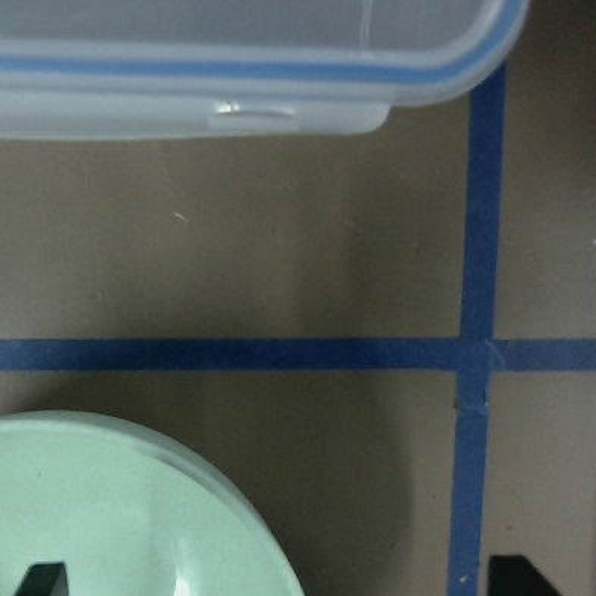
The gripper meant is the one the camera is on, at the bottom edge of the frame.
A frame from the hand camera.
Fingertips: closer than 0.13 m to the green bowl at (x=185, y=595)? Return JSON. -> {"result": true}
